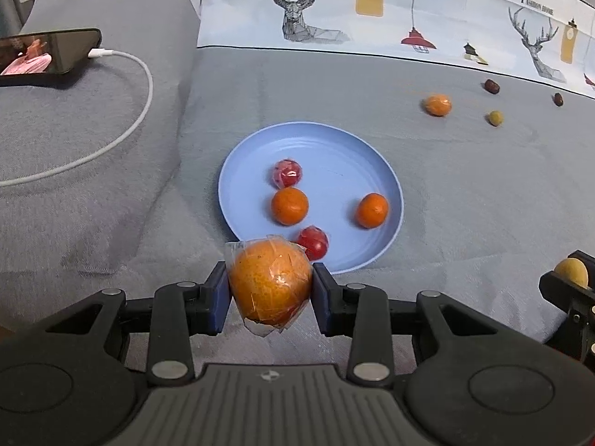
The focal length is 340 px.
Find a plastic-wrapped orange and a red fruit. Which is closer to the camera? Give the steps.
Plastic-wrapped orange: pixel (268, 271), depth ≈ 12.6 cm
Red fruit: pixel (314, 237), depth ≈ 32.2 cm
Depths: 12.6 < 32.2
Closer to the camera: plastic-wrapped orange
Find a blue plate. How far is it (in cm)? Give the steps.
Pixel: (342, 169)
Edges: (224, 161), (401, 224)
Apparent span = sqrt((401 - 224)^2 + (224 - 161)^2) = 188 px
True span ≈ 20.0 cm
Distance from the camera = focal length * true span / apparent span = 340 * 20.0 / 188 = 36.2 cm
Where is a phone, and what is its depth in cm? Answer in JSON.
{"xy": [43, 59], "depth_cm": 24.3}
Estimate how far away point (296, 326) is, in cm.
29.5
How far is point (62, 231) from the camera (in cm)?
19.2
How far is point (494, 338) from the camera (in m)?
0.063
